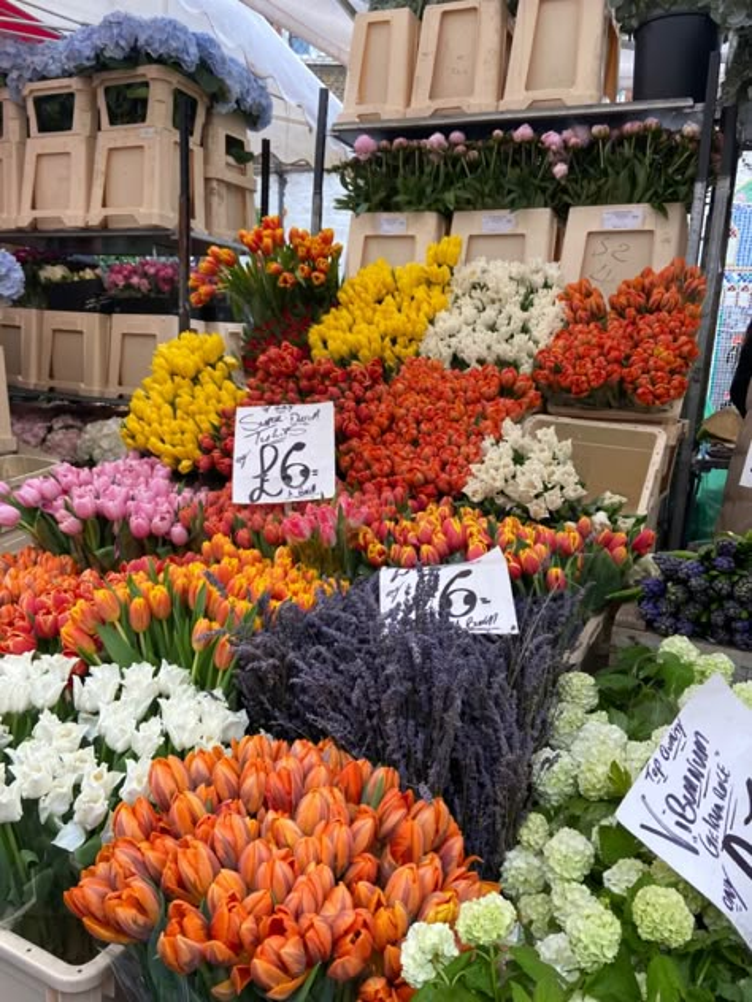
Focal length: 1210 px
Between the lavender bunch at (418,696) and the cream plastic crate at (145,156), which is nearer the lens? lavender bunch
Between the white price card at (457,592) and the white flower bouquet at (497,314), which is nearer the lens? white price card
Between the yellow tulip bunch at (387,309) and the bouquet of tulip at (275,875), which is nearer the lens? bouquet of tulip
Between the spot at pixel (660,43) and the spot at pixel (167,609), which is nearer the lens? spot at pixel (167,609)
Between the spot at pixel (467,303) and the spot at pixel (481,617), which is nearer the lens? spot at pixel (481,617)
